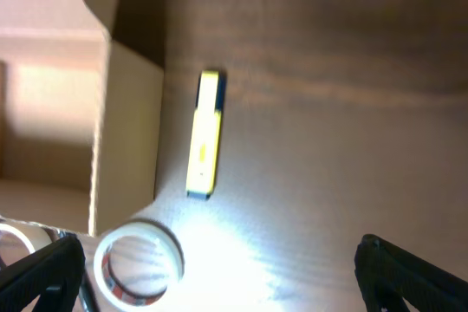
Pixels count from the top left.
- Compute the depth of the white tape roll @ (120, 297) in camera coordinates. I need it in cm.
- Roughly 30.4 centimetres from the viewpoint.
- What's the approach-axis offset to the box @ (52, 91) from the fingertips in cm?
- Around 22.4 centimetres to go.
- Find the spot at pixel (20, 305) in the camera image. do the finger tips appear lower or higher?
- In the camera image, the finger tips appear higher than the spot at pixel (20, 305).
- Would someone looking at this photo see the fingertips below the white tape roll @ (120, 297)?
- No.
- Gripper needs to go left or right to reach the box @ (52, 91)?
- left
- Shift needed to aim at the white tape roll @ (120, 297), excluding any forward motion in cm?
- Adjust 10.6 centimetres left and 19.7 centimetres down.
